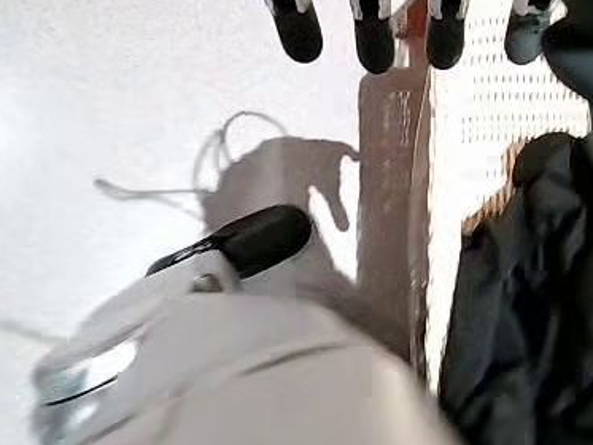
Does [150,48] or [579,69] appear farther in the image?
[150,48]

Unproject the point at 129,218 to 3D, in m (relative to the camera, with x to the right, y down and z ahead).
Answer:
(-0.198, -0.006, 0.651)

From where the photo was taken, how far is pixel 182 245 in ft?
2.14

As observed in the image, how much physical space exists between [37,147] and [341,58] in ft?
1.24

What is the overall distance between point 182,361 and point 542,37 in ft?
0.73

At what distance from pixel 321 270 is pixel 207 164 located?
0.20 metres

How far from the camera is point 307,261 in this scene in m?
0.65

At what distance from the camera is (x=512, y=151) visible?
38.5cm

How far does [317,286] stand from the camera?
0.65 metres

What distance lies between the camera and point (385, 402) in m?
0.21

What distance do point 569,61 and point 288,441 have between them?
169 millimetres

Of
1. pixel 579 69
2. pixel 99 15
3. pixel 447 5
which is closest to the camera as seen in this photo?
pixel 579 69

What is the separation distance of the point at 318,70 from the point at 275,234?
22.7 centimetres

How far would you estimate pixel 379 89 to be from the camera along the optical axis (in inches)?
24.42

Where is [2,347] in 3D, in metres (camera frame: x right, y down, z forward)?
(-0.339, 0.145, 0.666)

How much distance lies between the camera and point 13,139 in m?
0.65

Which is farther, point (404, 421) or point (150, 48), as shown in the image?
point (150, 48)

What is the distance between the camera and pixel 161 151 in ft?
2.11

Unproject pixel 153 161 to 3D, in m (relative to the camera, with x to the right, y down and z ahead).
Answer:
(-0.170, -0.076, 0.644)

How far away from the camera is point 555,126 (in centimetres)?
38.3

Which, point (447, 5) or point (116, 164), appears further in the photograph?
point (116, 164)

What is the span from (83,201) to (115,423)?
471mm

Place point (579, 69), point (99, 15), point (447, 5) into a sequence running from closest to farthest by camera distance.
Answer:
point (579, 69) < point (447, 5) < point (99, 15)
